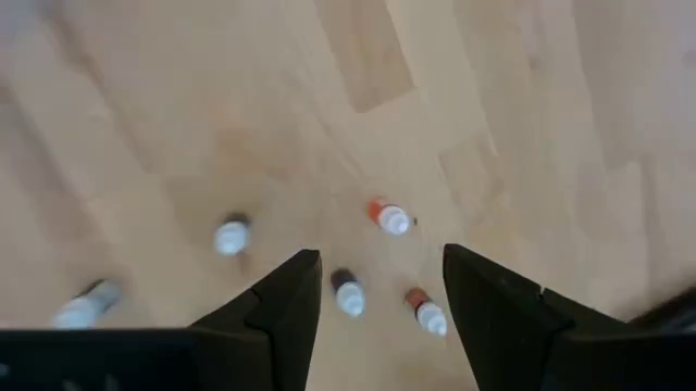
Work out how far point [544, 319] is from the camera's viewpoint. 6.2 cm.
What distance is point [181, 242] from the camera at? 24.0 cm.
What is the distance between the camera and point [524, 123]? 28.0 cm.
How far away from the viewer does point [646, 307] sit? 34.1 cm.
